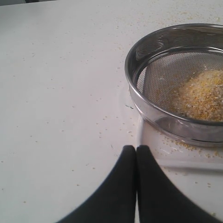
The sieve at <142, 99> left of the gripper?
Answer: no
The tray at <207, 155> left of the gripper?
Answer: no
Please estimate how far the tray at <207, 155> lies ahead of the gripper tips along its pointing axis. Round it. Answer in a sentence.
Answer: The remaining forward travel before the fingers are even with the tray at <207, 155> is 12 centimetres.
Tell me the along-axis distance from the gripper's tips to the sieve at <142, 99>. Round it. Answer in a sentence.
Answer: Only counting the approach direction, the sieve at <142, 99> is forward of the fingertip plane by 14 centimetres.
